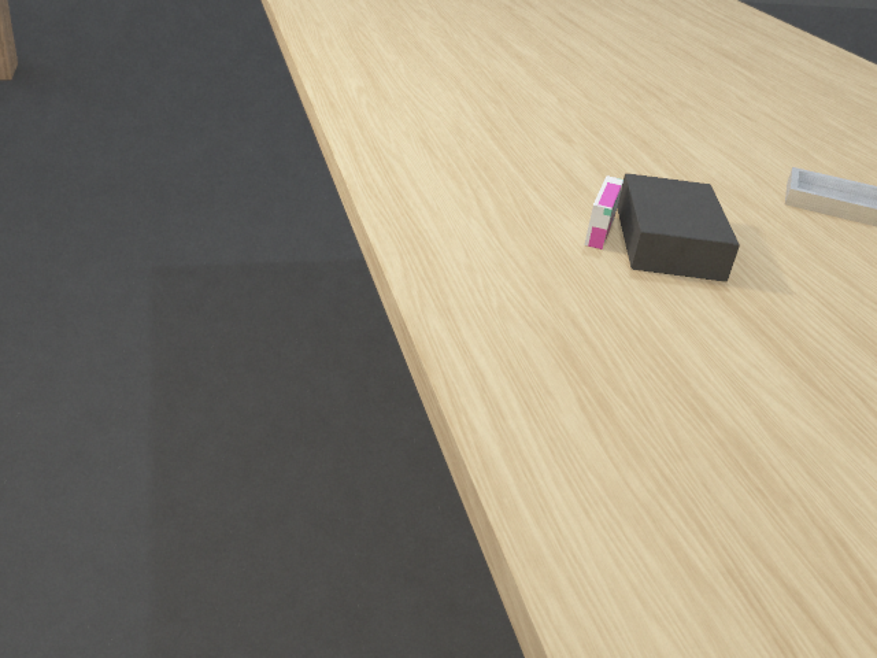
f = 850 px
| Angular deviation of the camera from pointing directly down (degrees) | 57° |
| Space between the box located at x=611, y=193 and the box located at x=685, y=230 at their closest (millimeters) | 5 mm |
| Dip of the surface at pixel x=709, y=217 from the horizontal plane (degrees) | 0° |
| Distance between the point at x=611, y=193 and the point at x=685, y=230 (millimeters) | 77 mm |
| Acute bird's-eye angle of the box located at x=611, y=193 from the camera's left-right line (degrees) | 71° |
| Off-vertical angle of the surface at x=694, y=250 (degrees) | 0° |
